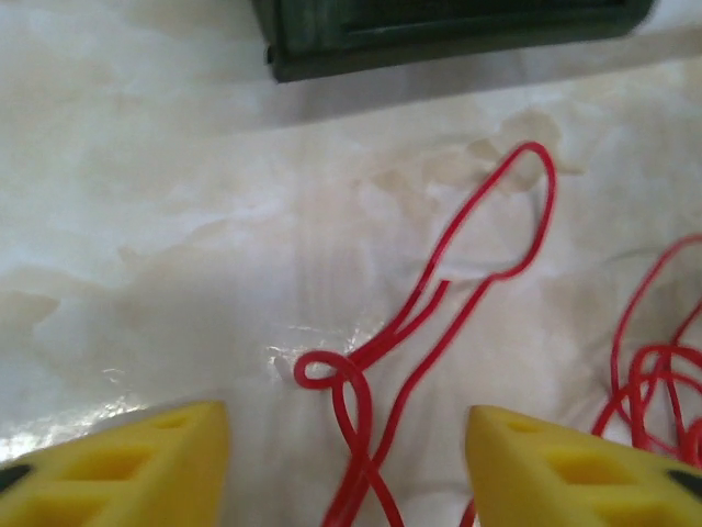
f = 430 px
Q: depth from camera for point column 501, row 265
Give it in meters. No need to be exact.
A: ~0.13 m
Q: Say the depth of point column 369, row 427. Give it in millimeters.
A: ~110 mm
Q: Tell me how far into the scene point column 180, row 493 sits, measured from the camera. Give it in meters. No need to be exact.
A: ~0.07 m
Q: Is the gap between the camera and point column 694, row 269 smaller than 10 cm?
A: no
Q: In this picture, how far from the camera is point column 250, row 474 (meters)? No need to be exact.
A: ~0.10 m
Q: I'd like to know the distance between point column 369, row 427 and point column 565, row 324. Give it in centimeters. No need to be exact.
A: ~7 cm
